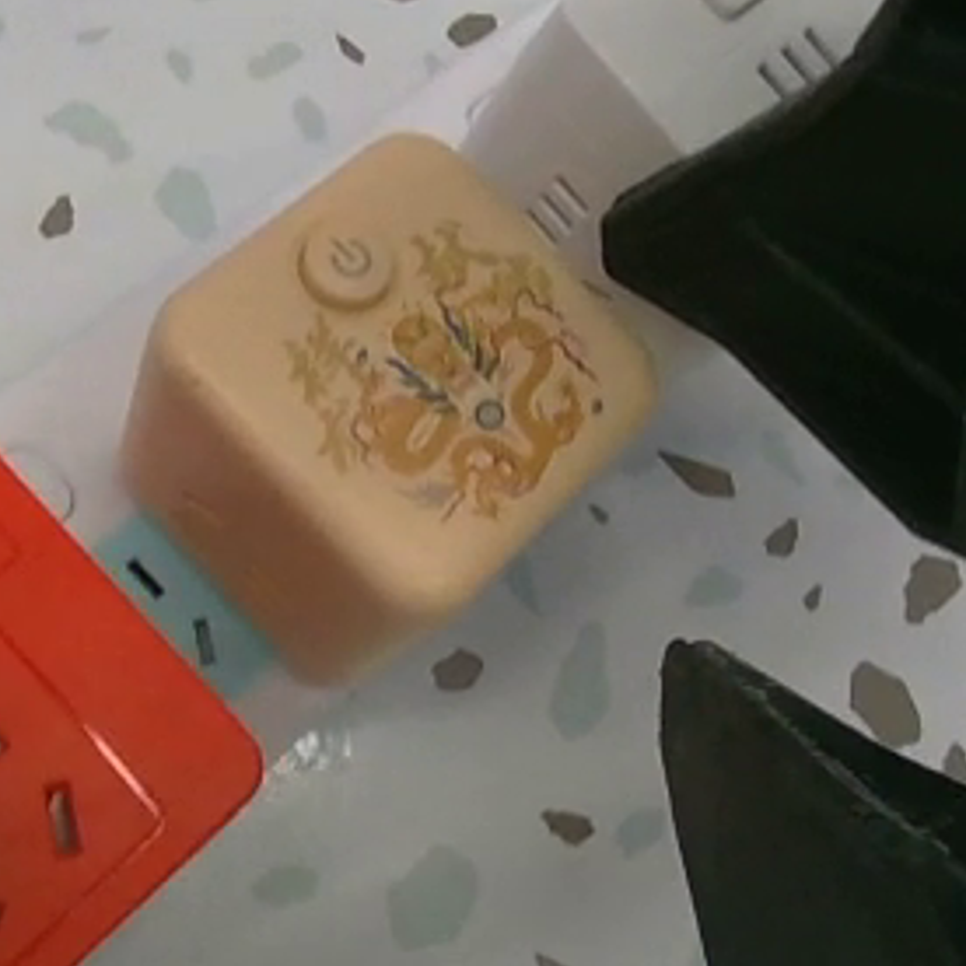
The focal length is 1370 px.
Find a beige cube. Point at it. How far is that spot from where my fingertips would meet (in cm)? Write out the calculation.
Where the fingertips would meet: pixel (282, 671), depth: about 14.8 cm
Beige cube: pixel (379, 397), depth: about 18.0 cm
Ahead = object depth - fingertip depth = 18.0 - 14.8 = 3.2 cm
Right of the fingertips: about 1.1 cm
Down from the fingertips: about -3.1 cm
Total distance = sqrt(ahead^2 + right^2 + down^2) = sqrt(3.2^2 + 1.1^2 + (-3.1)^2) = 4.6 cm
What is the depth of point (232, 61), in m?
0.303
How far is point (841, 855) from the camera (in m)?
0.096
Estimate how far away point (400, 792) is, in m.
0.252
